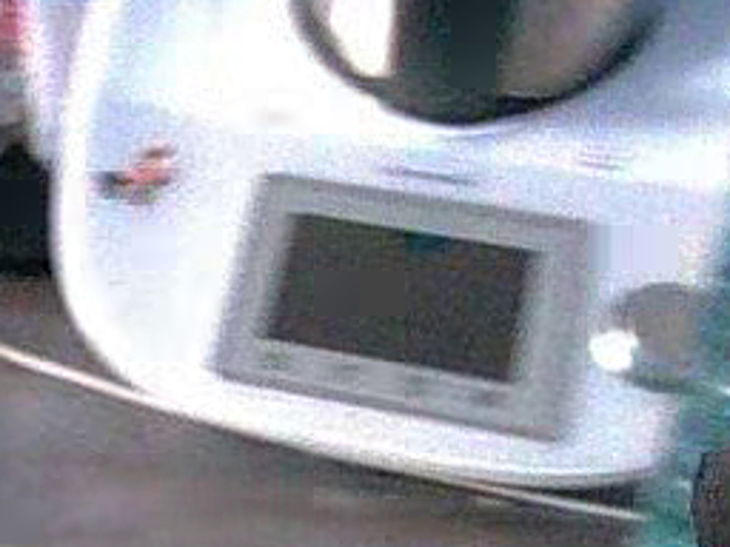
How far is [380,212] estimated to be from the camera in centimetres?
42.1

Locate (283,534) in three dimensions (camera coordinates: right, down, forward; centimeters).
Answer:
(-2.6, 8.2, 35.6)

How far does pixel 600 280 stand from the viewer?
41.2cm

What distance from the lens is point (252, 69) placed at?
1.470 feet

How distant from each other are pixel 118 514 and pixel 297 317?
9.6cm

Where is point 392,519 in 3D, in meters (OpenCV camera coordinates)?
(0.008, 0.081, 0.375)

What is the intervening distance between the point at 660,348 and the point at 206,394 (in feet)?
0.502

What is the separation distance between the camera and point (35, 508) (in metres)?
0.347

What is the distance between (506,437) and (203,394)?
0.339 feet

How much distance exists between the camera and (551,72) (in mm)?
441

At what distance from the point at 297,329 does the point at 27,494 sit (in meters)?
0.110

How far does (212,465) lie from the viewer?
391mm

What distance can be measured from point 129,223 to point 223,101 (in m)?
0.061

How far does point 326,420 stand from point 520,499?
74mm

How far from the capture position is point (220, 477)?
38.5cm

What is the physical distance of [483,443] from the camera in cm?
38.5

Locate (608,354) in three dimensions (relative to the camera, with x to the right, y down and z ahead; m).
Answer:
(0.081, 0.028, 0.399)

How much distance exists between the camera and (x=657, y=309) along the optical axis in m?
0.402
